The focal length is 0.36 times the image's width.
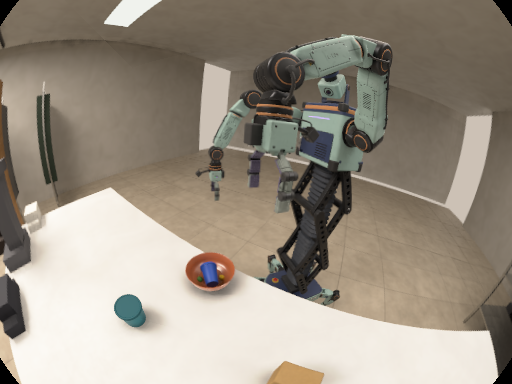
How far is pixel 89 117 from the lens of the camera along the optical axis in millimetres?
2546

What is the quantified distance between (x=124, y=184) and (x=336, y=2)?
481.3cm

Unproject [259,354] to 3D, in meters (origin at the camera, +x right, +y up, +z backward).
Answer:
(0.010, -0.456, -0.374)

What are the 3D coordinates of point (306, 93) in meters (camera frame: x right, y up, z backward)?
(1.712, 3.339, -5.463)

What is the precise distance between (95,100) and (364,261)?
5559mm

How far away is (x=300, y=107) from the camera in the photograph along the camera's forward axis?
573.3 cm

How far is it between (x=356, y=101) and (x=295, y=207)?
5636mm

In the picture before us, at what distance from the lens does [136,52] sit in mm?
2847

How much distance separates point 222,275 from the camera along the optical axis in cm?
61.8

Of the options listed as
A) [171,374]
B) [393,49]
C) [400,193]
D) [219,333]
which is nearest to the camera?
[171,374]

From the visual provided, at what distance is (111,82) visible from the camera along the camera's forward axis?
268.4 centimetres

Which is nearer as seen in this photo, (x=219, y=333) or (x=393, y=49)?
(x=219, y=333)

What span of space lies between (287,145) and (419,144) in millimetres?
6636

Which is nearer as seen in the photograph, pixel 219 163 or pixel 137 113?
pixel 219 163

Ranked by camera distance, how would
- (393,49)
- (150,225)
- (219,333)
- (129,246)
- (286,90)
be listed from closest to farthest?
(286,90) < (219,333) < (129,246) < (150,225) < (393,49)

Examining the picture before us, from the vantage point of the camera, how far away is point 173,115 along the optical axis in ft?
15.30

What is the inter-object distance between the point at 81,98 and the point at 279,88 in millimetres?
4499

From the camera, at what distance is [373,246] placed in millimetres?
2101

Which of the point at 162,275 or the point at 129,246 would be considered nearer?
the point at 162,275

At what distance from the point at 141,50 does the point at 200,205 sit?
4167mm

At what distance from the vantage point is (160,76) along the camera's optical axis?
376.6cm

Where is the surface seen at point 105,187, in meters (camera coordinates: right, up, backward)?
(-3.080, 0.092, -2.882)

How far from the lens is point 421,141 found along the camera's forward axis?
405.4 centimetres
